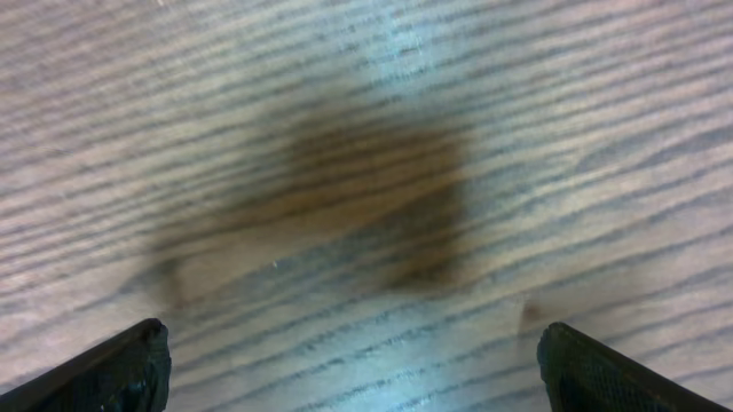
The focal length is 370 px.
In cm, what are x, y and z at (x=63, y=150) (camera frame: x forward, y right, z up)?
(10.2, -8.3, 1.5)

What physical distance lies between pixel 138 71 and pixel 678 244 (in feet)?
0.502

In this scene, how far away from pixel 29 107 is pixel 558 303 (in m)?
0.156

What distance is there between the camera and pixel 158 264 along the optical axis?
4.20 inches

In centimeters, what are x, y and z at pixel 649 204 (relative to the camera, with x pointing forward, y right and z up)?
(9.9, 7.7, 0.0)

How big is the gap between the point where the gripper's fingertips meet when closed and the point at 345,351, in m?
0.018

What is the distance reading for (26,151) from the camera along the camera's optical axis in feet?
0.336

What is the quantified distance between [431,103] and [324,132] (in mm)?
29

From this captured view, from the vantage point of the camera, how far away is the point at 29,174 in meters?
0.104

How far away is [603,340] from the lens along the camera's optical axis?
106mm

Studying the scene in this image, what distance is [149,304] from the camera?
0.109 m

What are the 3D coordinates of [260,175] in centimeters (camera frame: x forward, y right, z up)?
(10.1, -2.8, 0.8)

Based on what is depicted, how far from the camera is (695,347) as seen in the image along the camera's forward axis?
0.105m

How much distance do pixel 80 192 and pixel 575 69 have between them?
0.452ft

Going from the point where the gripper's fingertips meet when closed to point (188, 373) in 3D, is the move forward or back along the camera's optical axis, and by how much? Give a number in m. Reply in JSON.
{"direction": "forward", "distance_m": 0.018}

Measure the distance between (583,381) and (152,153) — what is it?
118 millimetres

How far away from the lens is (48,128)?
0.101 metres

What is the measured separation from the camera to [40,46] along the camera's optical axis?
0.097 metres

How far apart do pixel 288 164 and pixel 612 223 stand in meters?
0.089

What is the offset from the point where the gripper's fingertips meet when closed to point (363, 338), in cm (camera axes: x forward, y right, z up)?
(1.3, 0.0, -0.4)

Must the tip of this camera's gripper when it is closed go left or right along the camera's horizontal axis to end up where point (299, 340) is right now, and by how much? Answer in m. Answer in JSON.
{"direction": "left", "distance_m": 0.019}

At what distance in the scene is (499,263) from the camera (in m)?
0.103
